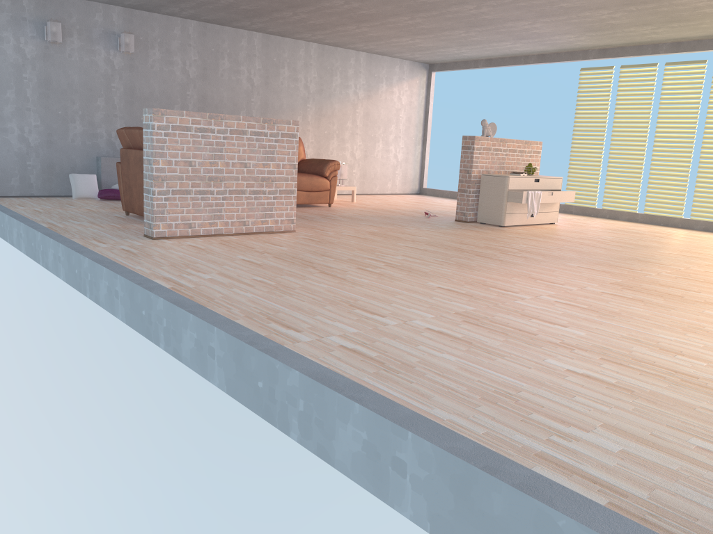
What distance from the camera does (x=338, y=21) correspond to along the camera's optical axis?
818 centimetres

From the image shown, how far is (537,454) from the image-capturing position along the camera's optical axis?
70.0 inches

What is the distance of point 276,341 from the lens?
105 inches

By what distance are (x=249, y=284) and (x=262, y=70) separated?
664cm

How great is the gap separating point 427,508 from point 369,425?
0.27 metres

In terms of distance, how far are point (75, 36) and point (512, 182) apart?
572cm

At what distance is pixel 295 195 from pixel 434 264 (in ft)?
6.00

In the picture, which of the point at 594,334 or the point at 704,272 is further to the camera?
the point at 704,272

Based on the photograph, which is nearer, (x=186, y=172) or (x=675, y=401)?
(x=675, y=401)

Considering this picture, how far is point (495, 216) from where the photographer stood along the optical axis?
743cm

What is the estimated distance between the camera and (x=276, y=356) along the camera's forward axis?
207 cm

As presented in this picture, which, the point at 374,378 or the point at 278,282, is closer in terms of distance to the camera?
the point at 374,378

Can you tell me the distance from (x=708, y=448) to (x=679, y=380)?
0.63 metres

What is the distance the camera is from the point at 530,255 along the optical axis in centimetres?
538

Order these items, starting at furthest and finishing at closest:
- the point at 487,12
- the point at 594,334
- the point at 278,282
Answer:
the point at 487,12, the point at 278,282, the point at 594,334

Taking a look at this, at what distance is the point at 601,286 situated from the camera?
13.9ft

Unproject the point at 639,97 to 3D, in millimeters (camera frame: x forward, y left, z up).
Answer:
(8793, -4030, 2414)

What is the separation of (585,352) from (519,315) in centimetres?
61

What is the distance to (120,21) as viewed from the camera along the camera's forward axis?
8.05 meters

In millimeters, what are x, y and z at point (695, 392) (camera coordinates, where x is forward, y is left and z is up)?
(2335, -1284, -475)

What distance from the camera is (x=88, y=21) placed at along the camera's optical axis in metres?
7.82

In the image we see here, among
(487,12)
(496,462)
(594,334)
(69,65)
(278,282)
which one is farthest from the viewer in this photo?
(69,65)

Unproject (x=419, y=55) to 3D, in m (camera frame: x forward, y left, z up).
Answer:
(10.69, -1.09, 3.67)
